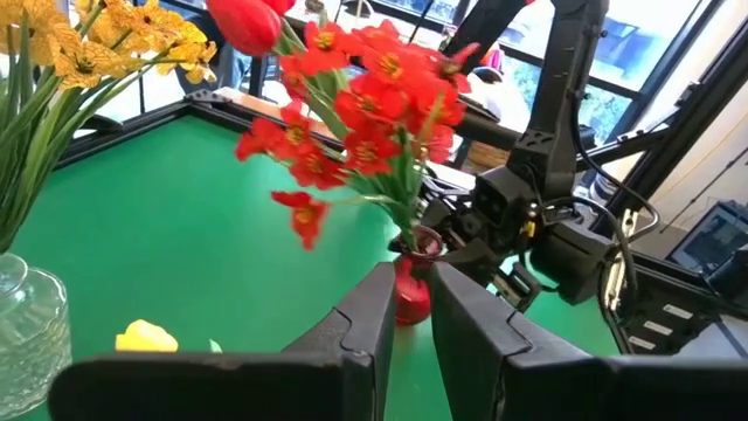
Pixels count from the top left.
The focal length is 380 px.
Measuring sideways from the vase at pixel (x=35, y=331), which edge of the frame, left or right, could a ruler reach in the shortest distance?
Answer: Left.
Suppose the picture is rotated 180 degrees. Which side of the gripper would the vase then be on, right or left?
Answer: Right.
